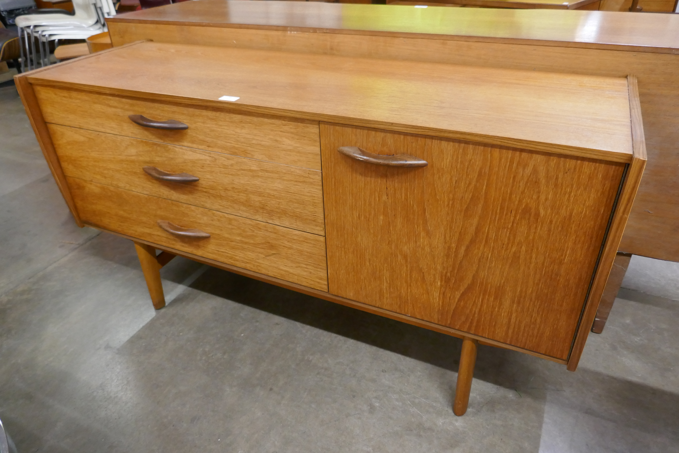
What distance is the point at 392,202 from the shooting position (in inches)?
33.9

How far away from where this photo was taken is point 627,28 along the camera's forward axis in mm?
1066

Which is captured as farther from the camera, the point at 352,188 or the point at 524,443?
the point at 524,443

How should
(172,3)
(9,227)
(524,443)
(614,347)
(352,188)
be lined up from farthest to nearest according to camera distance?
(172,3) → (9,227) → (614,347) → (524,443) → (352,188)

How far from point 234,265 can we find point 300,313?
0.37 m

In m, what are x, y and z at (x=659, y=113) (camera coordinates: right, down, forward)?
(0.64, -0.23, 0.93)

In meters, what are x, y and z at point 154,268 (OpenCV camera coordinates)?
(-0.57, 0.13, 1.42)

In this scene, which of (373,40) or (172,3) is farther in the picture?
(172,3)

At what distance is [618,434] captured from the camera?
3.51 feet

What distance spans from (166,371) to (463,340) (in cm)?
80

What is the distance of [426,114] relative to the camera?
80cm

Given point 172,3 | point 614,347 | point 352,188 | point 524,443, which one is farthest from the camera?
point 172,3

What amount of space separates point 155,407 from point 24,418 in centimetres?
32

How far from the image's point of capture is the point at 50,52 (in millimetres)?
4121

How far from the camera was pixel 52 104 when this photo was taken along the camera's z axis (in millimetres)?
1129

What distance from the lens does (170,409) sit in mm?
1162

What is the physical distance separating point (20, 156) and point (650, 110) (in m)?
2.80

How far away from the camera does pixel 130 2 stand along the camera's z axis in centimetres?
306

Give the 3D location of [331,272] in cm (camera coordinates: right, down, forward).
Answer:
(-2, 10, 102)

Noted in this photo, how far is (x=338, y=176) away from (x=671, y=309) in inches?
46.9

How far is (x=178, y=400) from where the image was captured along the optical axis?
118 cm

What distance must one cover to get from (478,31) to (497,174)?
50 centimetres

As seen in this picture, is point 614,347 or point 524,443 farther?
point 614,347
